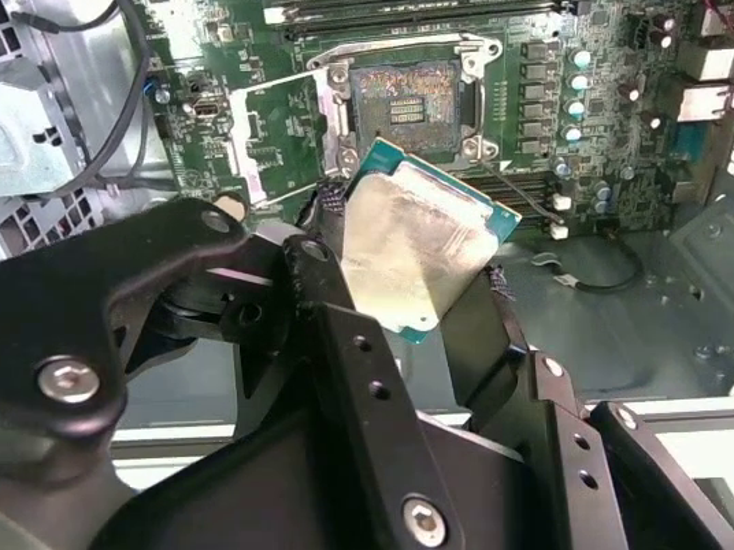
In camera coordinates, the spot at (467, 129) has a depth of 12 inches.
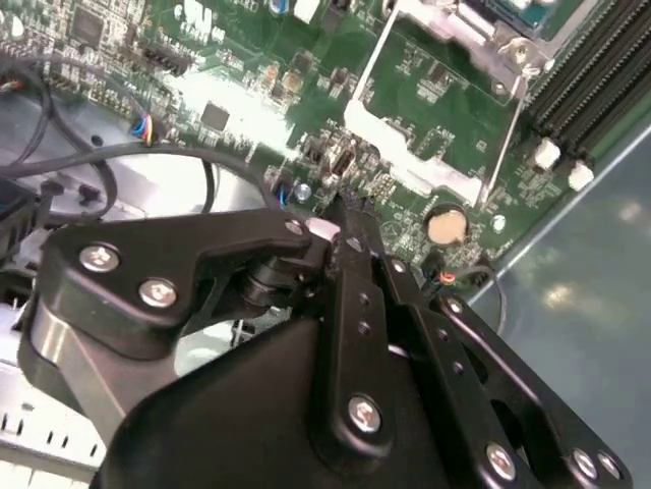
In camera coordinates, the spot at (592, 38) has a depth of 6 inches.
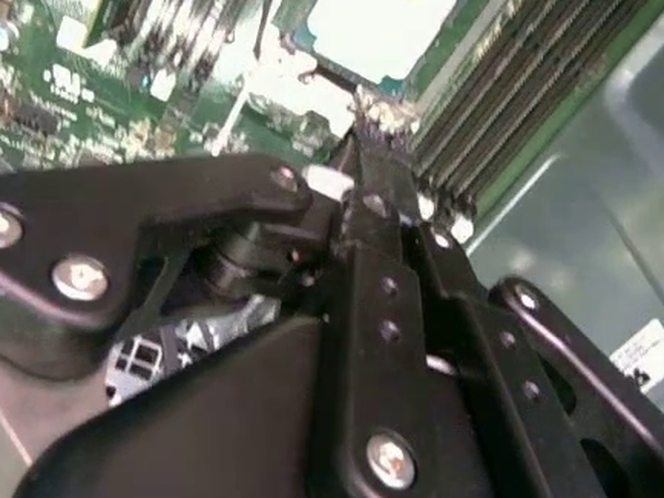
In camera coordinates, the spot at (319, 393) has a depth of 3 inches.
